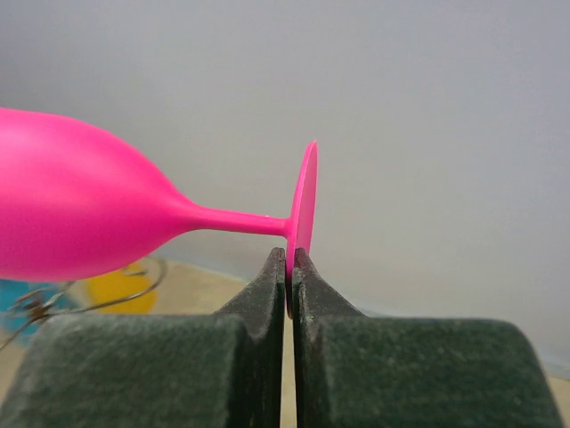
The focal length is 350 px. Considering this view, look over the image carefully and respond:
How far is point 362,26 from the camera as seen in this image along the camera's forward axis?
1.276ft

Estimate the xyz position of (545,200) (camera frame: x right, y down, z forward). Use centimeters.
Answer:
(33.3, -2.4, 45.2)

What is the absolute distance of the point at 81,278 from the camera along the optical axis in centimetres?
15.3

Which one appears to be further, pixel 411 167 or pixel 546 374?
pixel 546 374

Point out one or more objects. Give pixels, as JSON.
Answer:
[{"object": "pink wine glass", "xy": [80, 218]}]

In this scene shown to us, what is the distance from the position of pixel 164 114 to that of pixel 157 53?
9.4 centimetres

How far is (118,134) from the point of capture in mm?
606

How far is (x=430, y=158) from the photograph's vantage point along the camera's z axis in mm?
464

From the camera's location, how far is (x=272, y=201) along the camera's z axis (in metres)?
0.601

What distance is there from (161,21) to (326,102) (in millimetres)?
241

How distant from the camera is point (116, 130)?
0.601 metres

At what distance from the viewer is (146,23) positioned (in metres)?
0.462

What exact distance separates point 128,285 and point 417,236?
0.441 m

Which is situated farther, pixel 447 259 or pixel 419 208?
pixel 447 259

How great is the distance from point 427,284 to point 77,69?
678mm

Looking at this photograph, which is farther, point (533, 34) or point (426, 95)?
point (426, 95)

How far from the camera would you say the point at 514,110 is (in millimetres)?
395

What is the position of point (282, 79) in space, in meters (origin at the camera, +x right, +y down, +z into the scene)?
(-0.011, -0.182, 0.457)
